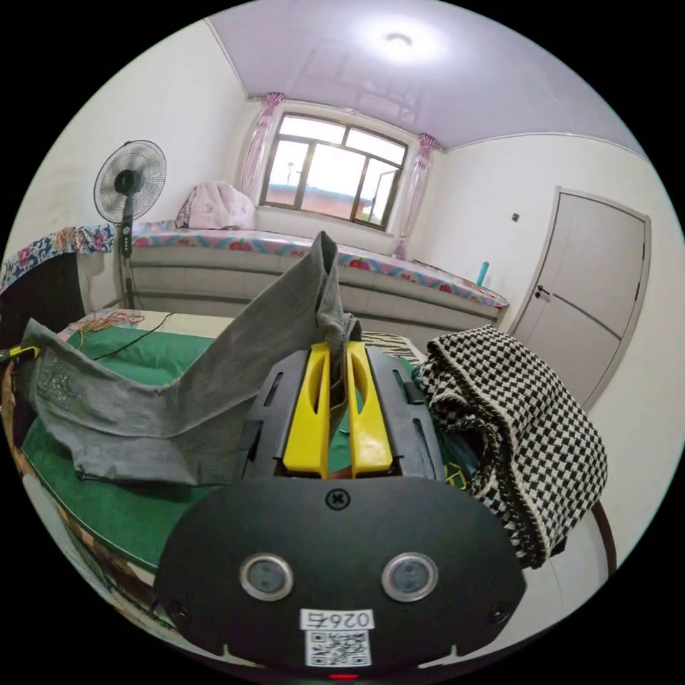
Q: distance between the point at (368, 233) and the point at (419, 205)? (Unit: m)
1.12
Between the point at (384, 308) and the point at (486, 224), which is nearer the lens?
point at (384, 308)
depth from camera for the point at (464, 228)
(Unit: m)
2.41
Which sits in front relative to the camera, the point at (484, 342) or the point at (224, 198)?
point at (484, 342)
